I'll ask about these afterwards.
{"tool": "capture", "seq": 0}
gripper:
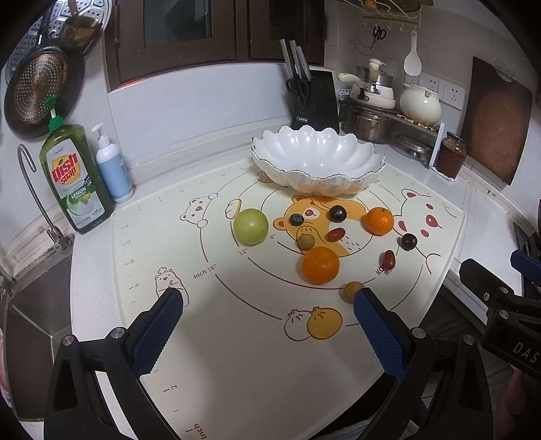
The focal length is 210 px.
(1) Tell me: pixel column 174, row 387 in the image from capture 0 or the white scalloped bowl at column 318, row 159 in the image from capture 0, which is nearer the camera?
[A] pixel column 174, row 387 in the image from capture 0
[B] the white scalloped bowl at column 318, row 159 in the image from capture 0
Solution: A
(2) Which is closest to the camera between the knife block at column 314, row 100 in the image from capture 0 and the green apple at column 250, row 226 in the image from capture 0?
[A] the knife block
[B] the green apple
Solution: B
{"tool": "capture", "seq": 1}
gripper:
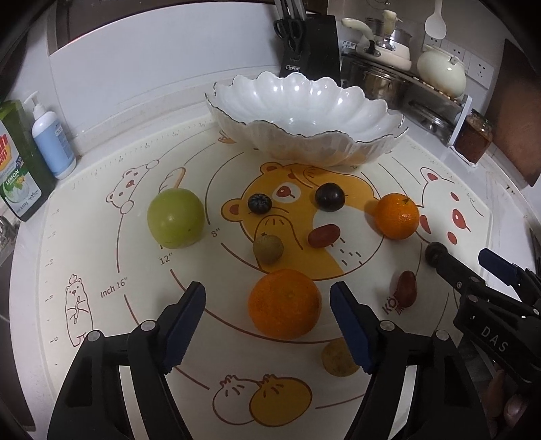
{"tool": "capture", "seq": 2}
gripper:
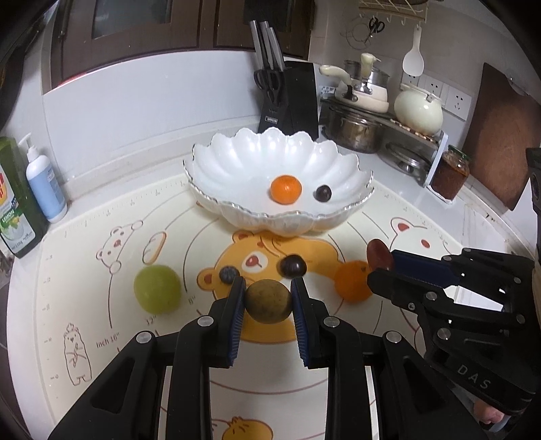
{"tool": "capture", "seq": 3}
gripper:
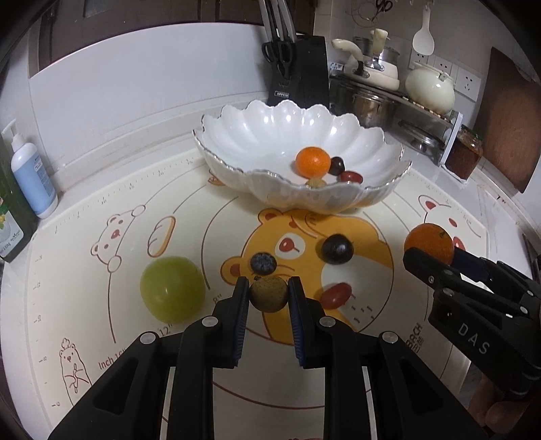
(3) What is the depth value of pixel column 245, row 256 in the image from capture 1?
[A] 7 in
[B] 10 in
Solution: A
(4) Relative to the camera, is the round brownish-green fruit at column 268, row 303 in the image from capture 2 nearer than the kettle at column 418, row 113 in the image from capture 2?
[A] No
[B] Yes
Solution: B
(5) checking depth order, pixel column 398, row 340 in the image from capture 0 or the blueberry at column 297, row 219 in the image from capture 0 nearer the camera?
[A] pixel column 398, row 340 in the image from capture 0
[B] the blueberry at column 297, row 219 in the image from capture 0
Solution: A
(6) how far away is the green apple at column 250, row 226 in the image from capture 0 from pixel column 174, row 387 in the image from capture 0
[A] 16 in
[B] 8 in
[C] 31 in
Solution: B
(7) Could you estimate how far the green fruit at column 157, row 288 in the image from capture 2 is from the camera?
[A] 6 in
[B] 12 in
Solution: A
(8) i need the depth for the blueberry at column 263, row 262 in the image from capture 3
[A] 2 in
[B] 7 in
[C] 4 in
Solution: B
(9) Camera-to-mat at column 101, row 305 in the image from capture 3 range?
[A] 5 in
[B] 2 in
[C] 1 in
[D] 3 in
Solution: A
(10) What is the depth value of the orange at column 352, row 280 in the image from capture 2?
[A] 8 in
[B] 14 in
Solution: A
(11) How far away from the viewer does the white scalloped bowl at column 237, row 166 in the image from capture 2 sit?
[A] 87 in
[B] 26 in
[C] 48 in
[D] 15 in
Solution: D
